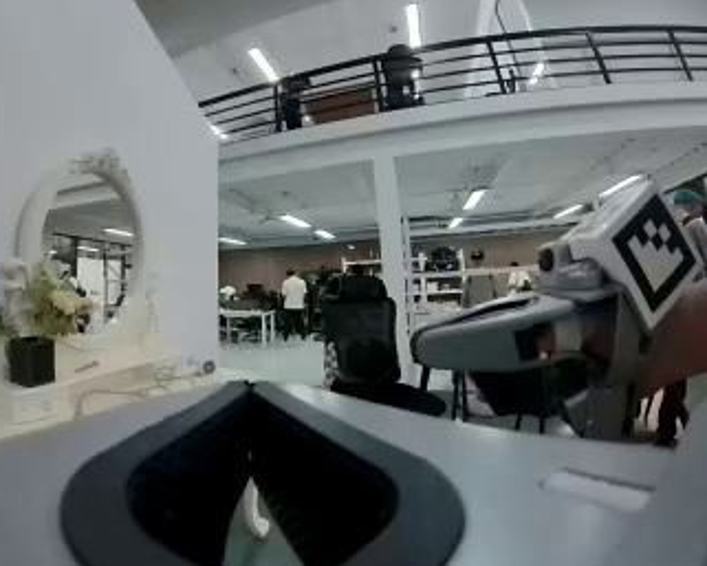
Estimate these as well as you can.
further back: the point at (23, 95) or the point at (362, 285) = point at (362, 285)
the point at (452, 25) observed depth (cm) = 468.9
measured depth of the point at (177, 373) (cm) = 114.1
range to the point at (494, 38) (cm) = 337.2
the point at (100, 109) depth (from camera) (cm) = 89.7
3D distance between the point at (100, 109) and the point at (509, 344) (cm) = 142.1
